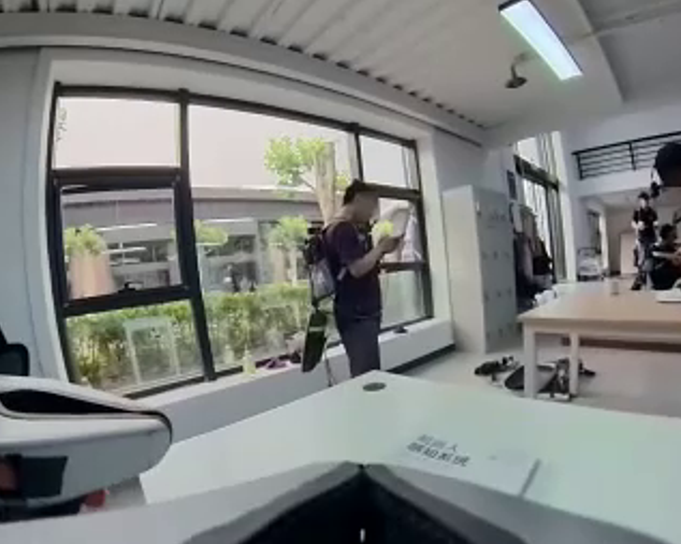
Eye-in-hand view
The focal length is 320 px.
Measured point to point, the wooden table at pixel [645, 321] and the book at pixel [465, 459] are 1.16 metres apart.
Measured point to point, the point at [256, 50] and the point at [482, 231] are 2.71 metres apart.
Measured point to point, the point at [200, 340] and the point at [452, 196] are 2.87 metres apart.
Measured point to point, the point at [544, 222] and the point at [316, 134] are 4.05 metres apart.
